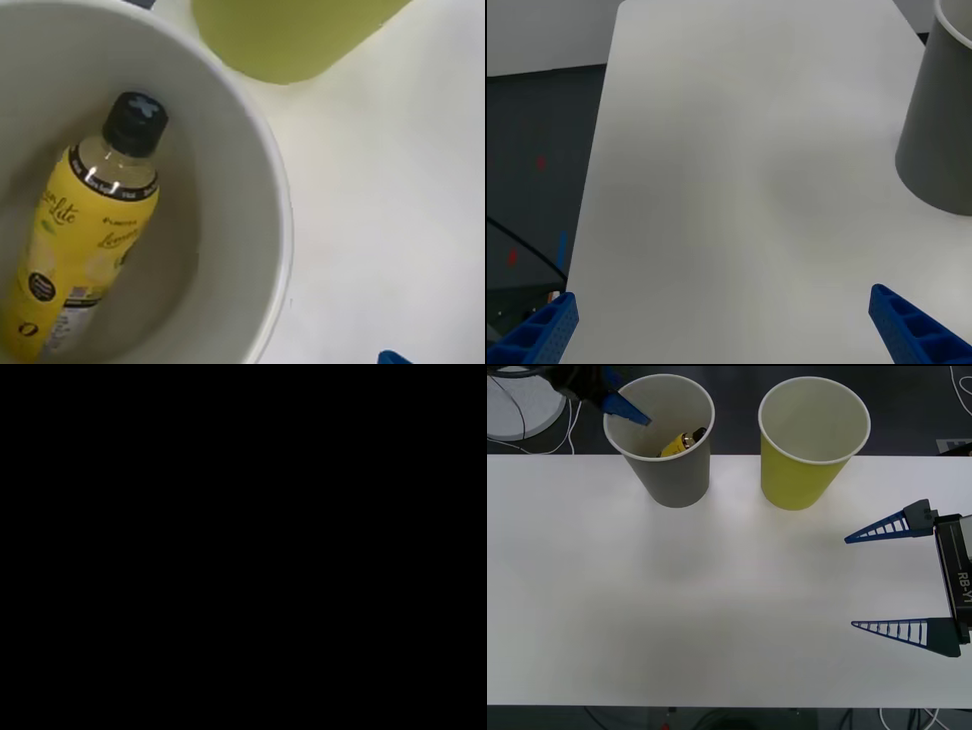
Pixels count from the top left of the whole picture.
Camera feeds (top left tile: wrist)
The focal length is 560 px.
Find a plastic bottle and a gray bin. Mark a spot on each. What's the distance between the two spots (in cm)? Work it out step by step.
Plastic bottle: at (91, 229), depth: about 31.8 cm
Gray bin: at (264, 222), depth: about 25.8 cm
Difference in the image plane: about 8.8 cm
Depth difference = 31.8 - 25.8 = 6.0 cm
Distance = sqrt(difference in the image plane^2 + depth difference^2) = sqrt(8.8^2 + 6.0^2) = 10.7 cm
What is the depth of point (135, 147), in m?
0.302
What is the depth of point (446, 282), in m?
0.480
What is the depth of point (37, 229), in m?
0.341
